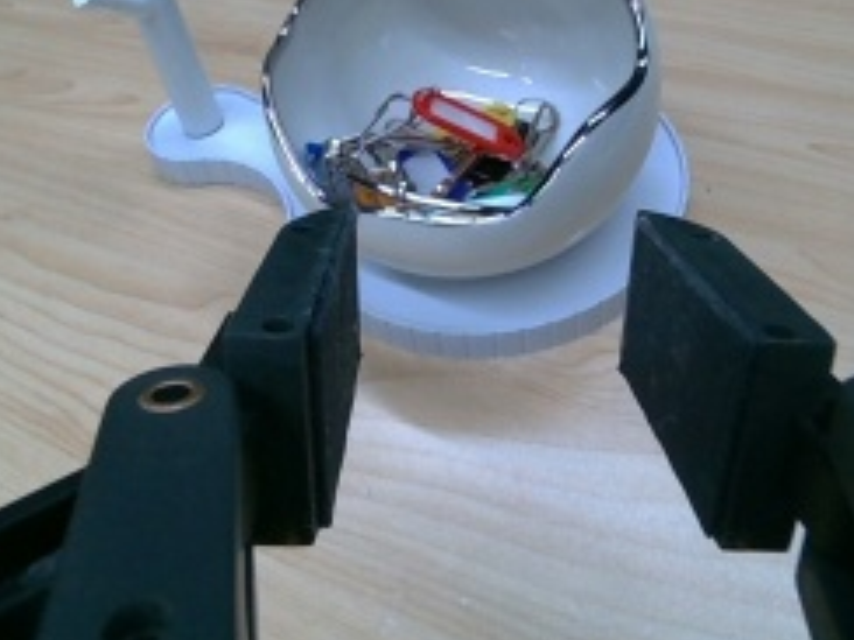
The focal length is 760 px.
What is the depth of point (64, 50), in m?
0.465
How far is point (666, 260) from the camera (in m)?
0.094
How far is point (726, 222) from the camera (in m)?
0.307
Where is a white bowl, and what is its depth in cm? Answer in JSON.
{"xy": [477, 8], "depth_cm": 29.7}
